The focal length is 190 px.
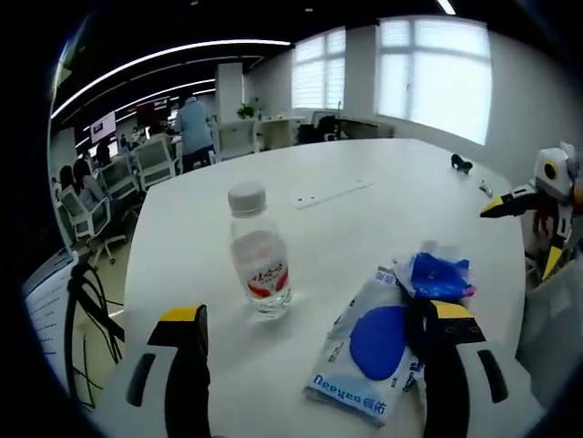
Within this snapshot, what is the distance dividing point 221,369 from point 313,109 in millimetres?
4219

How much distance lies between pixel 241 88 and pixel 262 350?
6310 millimetres

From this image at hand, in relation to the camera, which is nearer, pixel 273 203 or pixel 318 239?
pixel 318 239

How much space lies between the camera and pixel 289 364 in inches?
7.29

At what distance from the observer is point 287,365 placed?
7.25 inches

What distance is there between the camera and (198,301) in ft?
0.816

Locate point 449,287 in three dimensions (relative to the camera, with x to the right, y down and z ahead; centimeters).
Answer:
(20.6, 9.4, 22.1)

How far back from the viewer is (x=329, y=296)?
0.271 meters

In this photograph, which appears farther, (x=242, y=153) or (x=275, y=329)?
(x=242, y=153)

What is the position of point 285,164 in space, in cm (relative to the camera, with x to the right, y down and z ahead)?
(-10.2, -24.5, 75.9)

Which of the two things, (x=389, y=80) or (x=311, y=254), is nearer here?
(x=311, y=254)

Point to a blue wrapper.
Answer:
[435,274]

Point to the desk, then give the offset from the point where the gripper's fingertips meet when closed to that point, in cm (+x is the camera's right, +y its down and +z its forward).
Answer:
[383, 210], offset (19.2, -8.7, 34.8)

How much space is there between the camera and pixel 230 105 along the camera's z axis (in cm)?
449.9

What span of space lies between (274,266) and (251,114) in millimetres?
3630

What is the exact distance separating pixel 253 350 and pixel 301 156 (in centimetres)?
81.7

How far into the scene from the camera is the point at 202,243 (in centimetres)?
36.2

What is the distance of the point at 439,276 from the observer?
0.241 meters

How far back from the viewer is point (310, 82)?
10.748 ft
